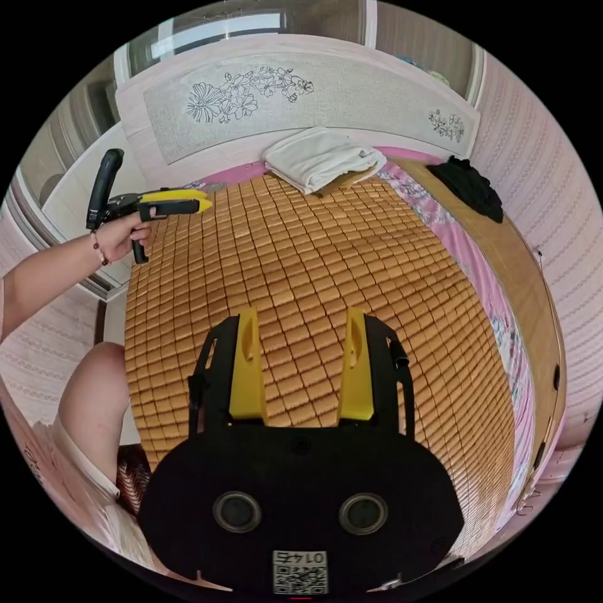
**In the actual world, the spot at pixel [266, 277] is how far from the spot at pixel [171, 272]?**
About 225 millimetres apart.

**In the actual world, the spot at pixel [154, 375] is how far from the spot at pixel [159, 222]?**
About 441 millimetres apart.

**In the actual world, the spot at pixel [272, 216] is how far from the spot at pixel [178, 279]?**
About 253 millimetres apart.

